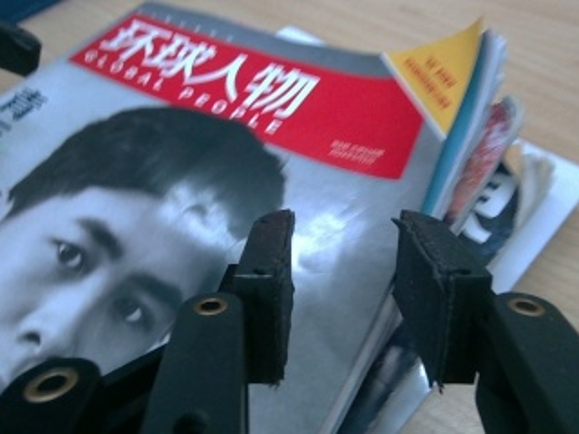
depth order the point at x=84, y=109 vs the point at x=344, y=138 - farther = point at x=84, y=109
camera depth of the point at x=406, y=288 (millimetres) = 90
viewer distance to the point at x=348, y=295 (millimetres) = 103
the point at x=534, y=29 depth from viewpoint (millimetres) = 237
camera range to the point at x=516, y=245 (millimetres) = 139
range to the point at x=91, y=152 (millimetres) = 167
direct distance the point at x=84, y=109–the point at x=406, y=288 (millimetres) = 166
